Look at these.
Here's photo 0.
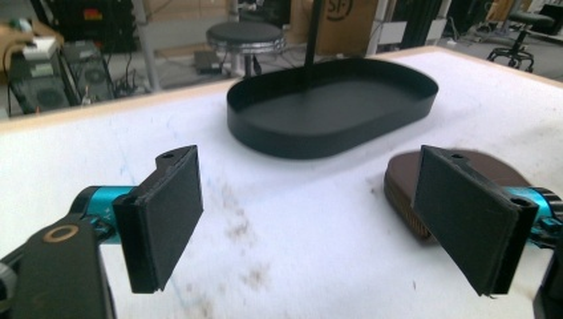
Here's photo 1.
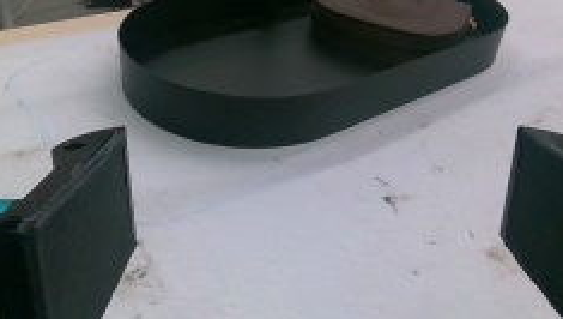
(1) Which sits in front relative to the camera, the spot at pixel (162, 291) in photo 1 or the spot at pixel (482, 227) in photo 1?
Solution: spot at pixel (162, 291) in photo 1
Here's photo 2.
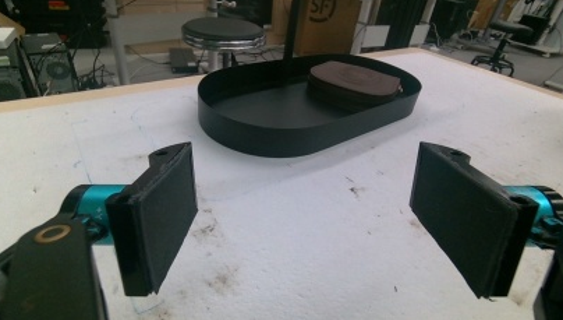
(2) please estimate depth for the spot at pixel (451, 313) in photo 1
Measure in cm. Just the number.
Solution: 19.4
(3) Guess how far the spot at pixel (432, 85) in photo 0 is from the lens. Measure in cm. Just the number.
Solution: 39.1
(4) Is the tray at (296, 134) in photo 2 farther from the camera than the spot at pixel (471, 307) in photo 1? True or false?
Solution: true
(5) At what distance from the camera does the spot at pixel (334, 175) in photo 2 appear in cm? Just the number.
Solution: 25.9
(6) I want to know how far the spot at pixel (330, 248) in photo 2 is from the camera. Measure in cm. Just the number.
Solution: 19.6
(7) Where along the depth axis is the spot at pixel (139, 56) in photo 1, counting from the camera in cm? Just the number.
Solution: 32.8
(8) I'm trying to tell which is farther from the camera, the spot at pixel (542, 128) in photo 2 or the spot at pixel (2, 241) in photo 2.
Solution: spot at pixel (542, 128) in photo 2
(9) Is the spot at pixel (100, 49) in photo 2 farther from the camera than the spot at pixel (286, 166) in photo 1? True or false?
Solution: true
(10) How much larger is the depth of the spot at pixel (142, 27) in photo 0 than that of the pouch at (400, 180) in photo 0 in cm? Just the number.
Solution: 126.7
